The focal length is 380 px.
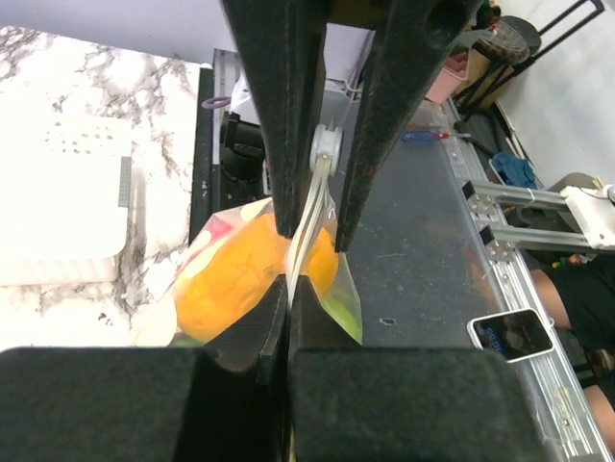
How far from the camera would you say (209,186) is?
59.5 cm

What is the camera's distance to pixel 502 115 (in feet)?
8.629

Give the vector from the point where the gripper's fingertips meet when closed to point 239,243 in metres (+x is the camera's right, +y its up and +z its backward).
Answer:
(-0.026, 0.015, -0.027)

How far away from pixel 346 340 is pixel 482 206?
777mm

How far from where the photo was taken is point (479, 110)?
2690 mm

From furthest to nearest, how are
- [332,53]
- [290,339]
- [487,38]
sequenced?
[487,38]
[332,53]
[290,339]

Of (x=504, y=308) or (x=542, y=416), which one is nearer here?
(x=542, y=416)

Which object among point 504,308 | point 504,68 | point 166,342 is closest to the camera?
point 166,342

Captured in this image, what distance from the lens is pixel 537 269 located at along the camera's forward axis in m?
0.884

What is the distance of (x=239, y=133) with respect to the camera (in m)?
0.495

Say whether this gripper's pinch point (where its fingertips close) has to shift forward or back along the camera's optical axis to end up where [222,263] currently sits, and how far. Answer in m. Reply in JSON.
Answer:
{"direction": "forward", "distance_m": 0.026}

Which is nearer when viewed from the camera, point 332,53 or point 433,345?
point 433,345

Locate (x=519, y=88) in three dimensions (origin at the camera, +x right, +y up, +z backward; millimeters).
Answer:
(1402, 990, -2505)

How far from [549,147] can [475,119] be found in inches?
20.31

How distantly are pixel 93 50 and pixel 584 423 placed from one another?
1039 millimetres

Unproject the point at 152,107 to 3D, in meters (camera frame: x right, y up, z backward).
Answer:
(-0.272, 0.220, -0.642)

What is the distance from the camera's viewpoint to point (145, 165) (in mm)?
576

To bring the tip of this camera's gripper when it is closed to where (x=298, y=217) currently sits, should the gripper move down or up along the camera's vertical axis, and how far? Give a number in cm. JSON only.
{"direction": "up", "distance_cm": 2.5}

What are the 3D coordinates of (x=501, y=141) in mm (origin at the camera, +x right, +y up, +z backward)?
(1303, 641, -2559)

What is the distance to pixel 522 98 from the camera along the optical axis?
8.143 ft

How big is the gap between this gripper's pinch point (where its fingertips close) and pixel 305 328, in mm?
59

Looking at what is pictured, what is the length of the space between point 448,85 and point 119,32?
2.360ft

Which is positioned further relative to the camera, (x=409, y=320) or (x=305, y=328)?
(x=409, y=320)

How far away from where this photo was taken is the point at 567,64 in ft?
7.131

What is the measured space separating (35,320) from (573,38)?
2.782 m

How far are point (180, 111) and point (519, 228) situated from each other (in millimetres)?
684

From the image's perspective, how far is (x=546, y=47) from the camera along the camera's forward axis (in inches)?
81.93
